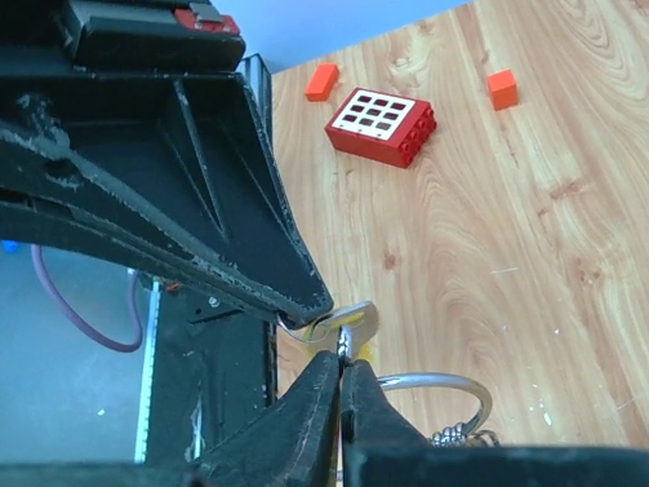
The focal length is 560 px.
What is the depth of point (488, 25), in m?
0.637
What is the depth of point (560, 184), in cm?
49.5
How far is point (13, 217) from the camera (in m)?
0.146
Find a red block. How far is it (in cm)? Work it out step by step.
Pixel: (379, 128)
Edge pixels: (336, 113), (428, 138)
Apparent size = √((428 − 336)² + (138 − 113)²) = 95 px
True size ≈ 10.4 cm
Distance from the camera = focal length × true size / apparent size = 560 × 10.4 / 95 = 61.3 cm
